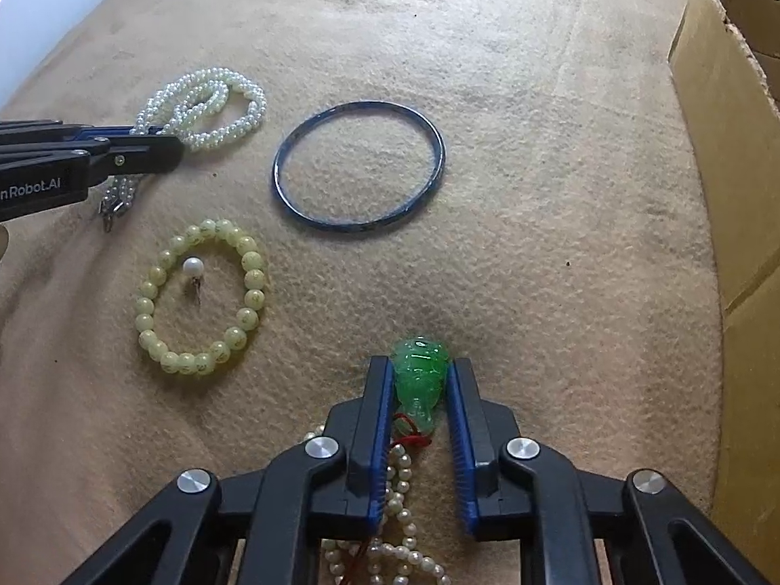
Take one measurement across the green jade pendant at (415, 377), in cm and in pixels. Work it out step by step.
Physical size ~ 2.4 cm
Edge pixels: (406, 413), (426, 337)
Size in the image = sqrt((426 - 406)**2 + (413 - 337)**2) = 79 px
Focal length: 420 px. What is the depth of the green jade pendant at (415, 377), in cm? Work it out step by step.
Distance from the camera = focal length * physical size / size in the image = 420 * 2.4 / 79 = 12.8 cm
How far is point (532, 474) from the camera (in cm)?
7.0
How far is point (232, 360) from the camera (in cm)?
13.1
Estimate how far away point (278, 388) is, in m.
0.125
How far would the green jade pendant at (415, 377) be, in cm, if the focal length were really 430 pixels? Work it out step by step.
Distance from the camera = focal length * physical size / size in the image = 430 * 2.4 / 79 = 13.1 cm
